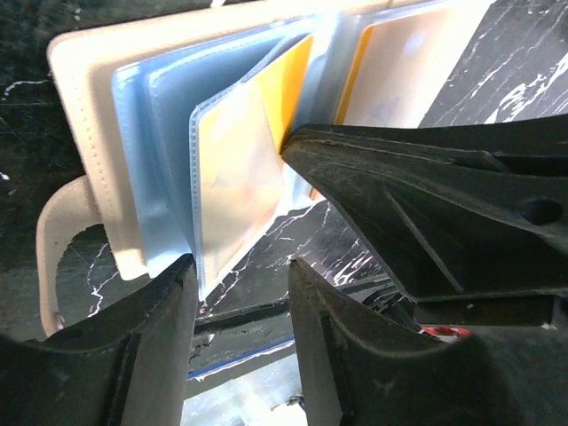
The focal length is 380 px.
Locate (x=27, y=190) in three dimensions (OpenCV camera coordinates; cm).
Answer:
(-7.1, -0.6, 10.0)

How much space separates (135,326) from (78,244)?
0.218ft

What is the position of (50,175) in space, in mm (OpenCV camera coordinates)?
(-65, -11, 101)

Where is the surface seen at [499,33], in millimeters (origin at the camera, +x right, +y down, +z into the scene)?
(103, -86, 194)

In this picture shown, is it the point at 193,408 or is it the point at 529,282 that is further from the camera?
the point at 193,408

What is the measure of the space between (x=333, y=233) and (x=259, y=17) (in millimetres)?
179

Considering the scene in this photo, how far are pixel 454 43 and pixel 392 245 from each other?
3.25 inches

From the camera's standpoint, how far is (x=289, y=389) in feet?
2.533

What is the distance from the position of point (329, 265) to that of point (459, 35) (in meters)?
0.199

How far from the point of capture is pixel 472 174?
115 mm

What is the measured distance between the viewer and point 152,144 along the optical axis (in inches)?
4.28

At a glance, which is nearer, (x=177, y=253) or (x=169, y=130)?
(x=169, y=130)

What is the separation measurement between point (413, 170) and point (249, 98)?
0.177 feet

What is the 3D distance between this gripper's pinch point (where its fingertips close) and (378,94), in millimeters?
83

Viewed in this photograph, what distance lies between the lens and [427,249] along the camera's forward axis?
137mm

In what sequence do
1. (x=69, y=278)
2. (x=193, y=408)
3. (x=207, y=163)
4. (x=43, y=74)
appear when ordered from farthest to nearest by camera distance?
(x=193, y=408) > (x=69, y=278) > (x=207, y=163) > (x=43, y=74)

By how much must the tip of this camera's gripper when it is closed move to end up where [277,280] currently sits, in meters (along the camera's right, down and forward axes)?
(0.011, 0.028, 0.120)

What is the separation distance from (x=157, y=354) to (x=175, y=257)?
0.078 m

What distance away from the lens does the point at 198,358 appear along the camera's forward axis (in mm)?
302

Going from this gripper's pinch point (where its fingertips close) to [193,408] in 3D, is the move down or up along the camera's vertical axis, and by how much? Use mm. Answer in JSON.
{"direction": "down", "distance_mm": 198}

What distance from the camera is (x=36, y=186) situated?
10.1cm

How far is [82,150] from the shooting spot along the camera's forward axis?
0.098 metres

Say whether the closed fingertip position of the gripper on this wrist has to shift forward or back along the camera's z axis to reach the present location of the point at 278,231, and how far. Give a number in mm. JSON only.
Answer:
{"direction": "forward", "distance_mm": 63}

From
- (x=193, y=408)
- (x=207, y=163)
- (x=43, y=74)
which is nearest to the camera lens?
(x=43, y=74)

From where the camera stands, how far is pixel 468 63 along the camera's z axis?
19.9cm

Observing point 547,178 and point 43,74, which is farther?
point 547,178

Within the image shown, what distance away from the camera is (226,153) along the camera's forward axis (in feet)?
0.369
